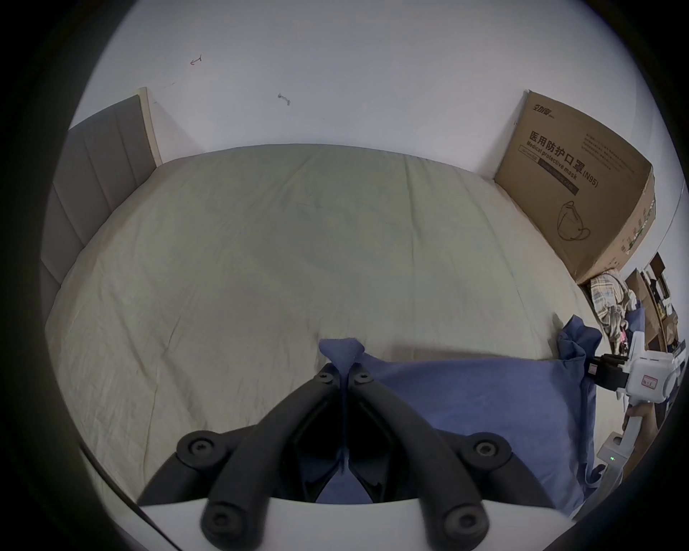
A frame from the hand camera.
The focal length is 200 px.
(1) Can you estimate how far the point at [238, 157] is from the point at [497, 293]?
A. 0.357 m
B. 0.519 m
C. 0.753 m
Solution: C
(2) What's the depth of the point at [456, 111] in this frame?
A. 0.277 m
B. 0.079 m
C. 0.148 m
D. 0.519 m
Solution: D
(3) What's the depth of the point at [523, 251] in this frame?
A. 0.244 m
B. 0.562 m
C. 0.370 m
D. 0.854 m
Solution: C
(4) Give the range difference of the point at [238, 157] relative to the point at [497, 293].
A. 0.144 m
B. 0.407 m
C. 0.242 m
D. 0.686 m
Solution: C
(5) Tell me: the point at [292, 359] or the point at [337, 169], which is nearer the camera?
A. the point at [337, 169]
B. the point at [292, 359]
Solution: B
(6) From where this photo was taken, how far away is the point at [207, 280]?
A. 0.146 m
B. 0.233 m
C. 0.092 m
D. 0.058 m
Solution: B
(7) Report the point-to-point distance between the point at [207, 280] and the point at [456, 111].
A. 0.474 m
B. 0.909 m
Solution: B
